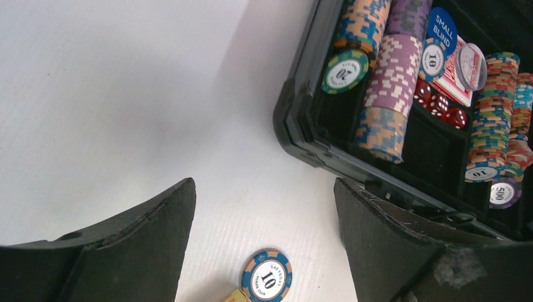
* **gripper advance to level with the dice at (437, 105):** 0.12 m.
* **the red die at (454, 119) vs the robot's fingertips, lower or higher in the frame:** Higher.
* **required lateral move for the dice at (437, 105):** Right.
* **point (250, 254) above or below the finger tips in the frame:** Below.
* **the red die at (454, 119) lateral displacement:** 0.19 m to the right.
